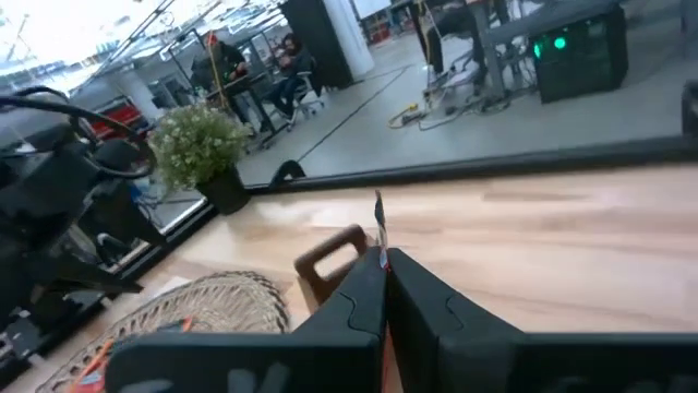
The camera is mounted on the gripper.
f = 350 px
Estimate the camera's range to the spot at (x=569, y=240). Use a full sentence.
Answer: The camera sees the spot at (x=569, y=240) at a depth of 28.9 centimetres.
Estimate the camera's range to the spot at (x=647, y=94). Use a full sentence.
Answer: The camera sees the spot at (x=647, y=94) at a depth of 206.0 centimetres.
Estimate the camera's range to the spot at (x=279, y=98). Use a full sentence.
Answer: The camera sees the spot at (x=279, y=98) at a depth of 490.0 centimetres.
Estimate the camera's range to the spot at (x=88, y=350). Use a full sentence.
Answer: The camera sees the spot at (x=88, y=350) at a depth of 46.0 centimetres.
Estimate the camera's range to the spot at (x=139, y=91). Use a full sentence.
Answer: The camera sees the spot at (x=139, y=91) at a depth of 467.8 centimetres.
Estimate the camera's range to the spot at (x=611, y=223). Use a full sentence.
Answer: The camera sees the spot at (x=611, y=223) at a depth of 28.6 centimetres.
